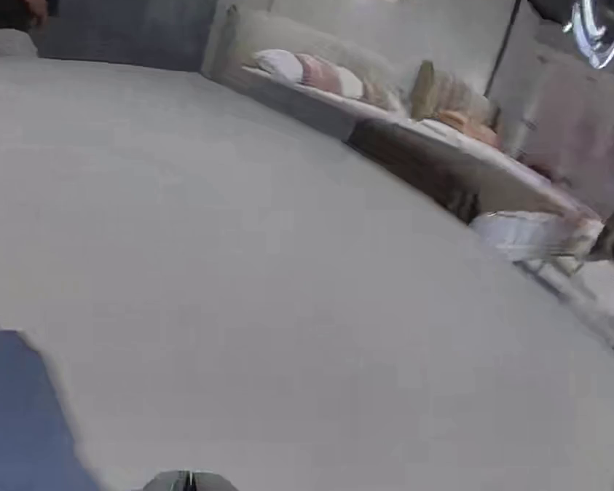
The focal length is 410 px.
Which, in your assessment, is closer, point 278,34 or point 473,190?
point 473,190

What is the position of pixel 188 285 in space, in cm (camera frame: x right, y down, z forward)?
(-7.5, 2.5, 25.5)

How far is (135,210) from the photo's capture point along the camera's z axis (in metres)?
0.318

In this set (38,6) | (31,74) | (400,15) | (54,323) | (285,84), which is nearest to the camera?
(54,323)

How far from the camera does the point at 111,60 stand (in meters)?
2.532

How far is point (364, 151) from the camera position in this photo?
1.982 meters

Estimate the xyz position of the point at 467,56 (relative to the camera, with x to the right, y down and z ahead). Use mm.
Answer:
(2046, -2308, 4646)

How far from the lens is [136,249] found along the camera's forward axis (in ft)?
0.880

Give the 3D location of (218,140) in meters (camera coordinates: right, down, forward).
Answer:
(-0.127, -0.160, 0.602)

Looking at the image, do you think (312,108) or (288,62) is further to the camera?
(288,62)

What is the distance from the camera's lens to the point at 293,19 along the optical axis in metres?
3.203

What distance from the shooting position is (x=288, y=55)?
284.5 centimetres

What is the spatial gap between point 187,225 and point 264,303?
10.4cm

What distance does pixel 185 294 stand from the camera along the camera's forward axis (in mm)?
246

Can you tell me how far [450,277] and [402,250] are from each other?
6.3cm

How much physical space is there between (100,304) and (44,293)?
1.31 inches

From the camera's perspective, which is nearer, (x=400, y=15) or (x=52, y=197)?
(x=52, y=197)

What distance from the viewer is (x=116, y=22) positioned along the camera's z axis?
2404 millimetres

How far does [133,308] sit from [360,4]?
13.187 ft

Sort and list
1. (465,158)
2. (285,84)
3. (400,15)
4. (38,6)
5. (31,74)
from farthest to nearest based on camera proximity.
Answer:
1. (400,15)
2. (285,84)
3. (465,158)
4. (38,6)
5. (31,74)

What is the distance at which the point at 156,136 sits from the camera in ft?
1.731

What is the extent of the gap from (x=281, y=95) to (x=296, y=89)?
0.123 metres

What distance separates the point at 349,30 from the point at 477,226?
2.638m
